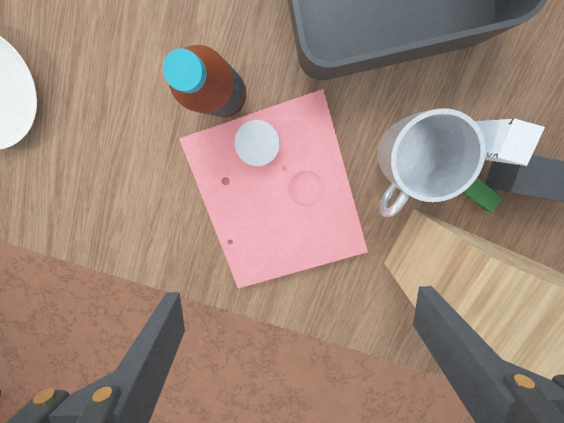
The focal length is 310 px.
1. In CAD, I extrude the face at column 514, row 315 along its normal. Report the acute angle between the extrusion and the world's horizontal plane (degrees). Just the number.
90
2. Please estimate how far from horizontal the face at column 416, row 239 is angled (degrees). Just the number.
90
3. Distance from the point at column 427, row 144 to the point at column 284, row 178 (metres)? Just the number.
0.18
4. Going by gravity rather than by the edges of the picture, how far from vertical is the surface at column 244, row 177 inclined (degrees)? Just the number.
90
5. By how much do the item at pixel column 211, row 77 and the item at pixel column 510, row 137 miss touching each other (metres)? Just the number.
0.26
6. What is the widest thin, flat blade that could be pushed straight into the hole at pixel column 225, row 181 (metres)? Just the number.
0.01
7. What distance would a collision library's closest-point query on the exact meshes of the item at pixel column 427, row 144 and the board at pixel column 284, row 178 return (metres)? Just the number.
0.03
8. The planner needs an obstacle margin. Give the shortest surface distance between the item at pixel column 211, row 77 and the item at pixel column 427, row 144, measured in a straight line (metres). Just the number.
0.17
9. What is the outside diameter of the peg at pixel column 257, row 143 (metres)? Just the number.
0.05
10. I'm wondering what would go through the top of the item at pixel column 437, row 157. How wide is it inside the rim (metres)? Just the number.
0.08
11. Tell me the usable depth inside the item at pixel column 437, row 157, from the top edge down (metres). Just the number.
0.07
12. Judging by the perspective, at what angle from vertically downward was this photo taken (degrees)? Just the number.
15
